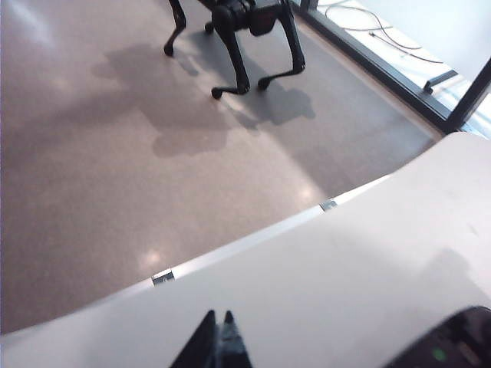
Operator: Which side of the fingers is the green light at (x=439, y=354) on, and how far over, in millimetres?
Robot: right by 174mm
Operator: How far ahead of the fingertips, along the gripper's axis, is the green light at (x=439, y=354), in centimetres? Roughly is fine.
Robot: around 14cm
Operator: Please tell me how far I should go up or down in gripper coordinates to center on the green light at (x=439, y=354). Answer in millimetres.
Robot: down by 203mm
